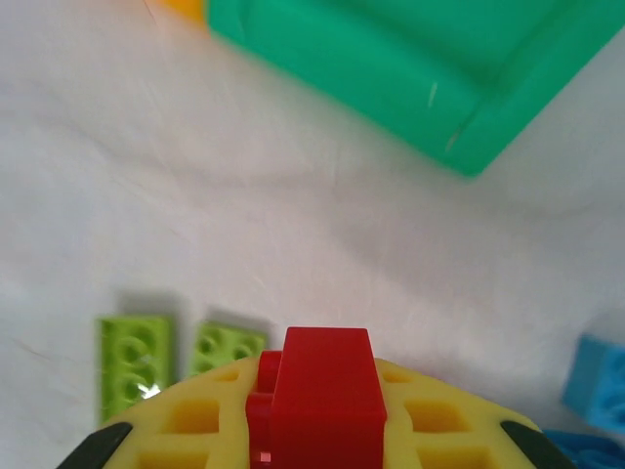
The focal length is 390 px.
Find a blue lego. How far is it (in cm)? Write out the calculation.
Location: (596, 386)
Endpoints: (593, 336), (593, 425)
Apparent size = 425 - 336 = 89 px
Physical size ~ 3.4 cm
Distance from the camera = focal length * physical size / apparent size = 390 * 3.4 / 89 = 14.9 cm
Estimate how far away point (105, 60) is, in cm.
18.8
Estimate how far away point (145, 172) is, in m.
0.184
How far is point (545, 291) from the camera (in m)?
0.165
